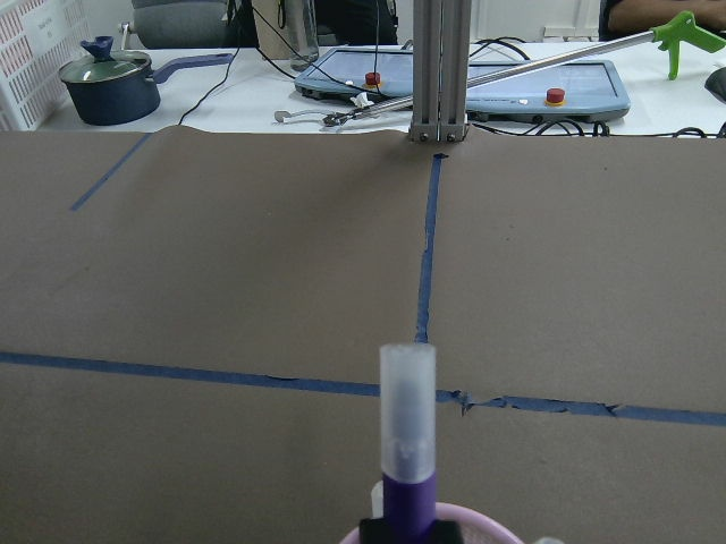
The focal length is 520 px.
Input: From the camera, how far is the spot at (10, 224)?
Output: 57.0 cm
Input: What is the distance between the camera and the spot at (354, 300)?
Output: 44.6 cm
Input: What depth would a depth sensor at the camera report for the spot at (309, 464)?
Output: 33.3 cm
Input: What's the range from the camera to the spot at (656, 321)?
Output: 40.7 cm
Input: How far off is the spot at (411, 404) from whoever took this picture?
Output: 21.0 cm
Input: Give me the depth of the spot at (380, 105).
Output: 93.1 cm
